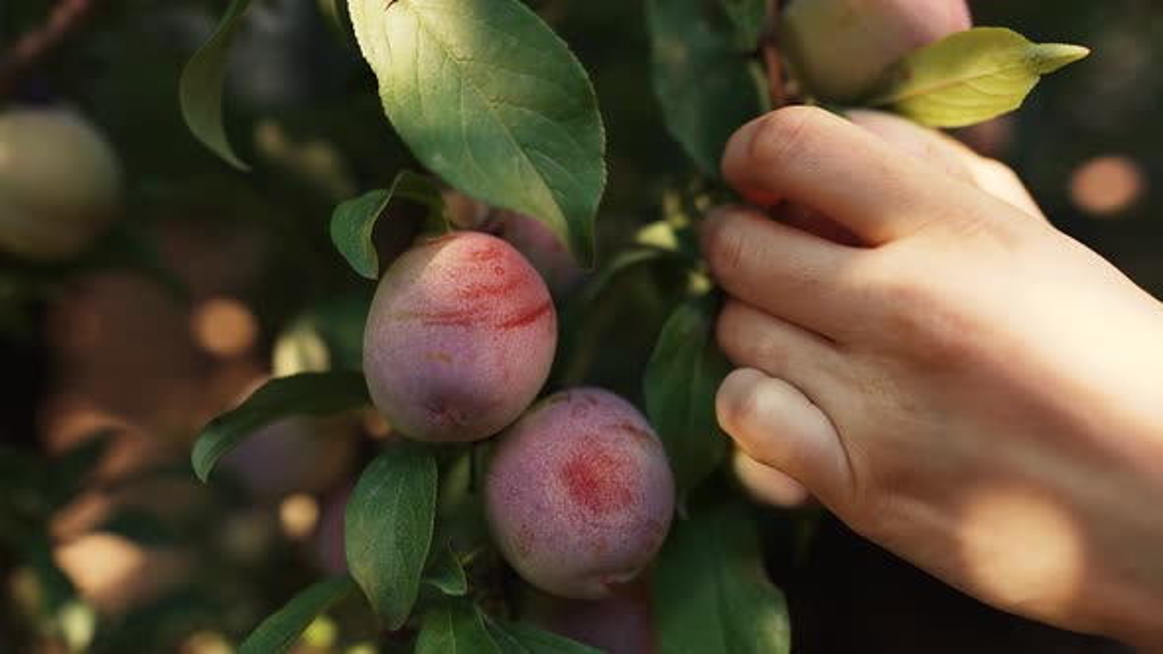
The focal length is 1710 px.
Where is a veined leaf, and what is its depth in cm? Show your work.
Pixel: (688, 392)
Edge pixels: (683, 497), (688, 302)
Span in pixels = sqrt((688 - 683)^2 + (497 - 302)^2) = 195 px
True span: about 4.5 cm
Depth = focal length * true span / span in pixels = 1710 * 4.5 / 195 = 39.5 cm
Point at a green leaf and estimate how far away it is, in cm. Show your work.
Pixel: (970, 75)
Edge pixels: (866, 103), (1085, 48)
Span in pixels = sqrt((1085 - 866)^2 + (103 - 48)^2) = 226 px
True span: about 5.1 cm
Depth = focal length * true span / span in pixels = 1710 * 5.1 / 226 = 38.6 cm
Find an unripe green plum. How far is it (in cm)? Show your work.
Pixel: (580, 493)
Edge pixels: (570, 595), (590, 389)
Span in pixels = sqrt((590 - 570)^2 + (595 - 389)^2) = 207 px
True span: about 4.6 cm
Depth = focal length * true span / span in pixels = 1710 * 4.6 / 207 = 38.0 cm
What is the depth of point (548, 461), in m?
0.38
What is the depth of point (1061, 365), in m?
0.35
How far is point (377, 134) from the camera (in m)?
0.53
